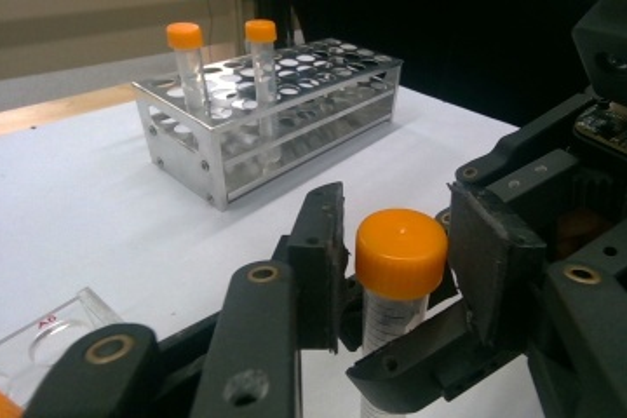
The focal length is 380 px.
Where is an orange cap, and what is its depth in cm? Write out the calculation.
Location: (401, 235)
Edges: (401, 209), (401, 298)
Apparent size = 298 - 209 = 89 px
Actual size: about 2.2 cm
Distance = focal length * actual size / apparent size = 380 * 2.2 / 89 = 9.4 cm
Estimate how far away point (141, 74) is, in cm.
204.4
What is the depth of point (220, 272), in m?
0.251
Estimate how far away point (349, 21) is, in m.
1.298
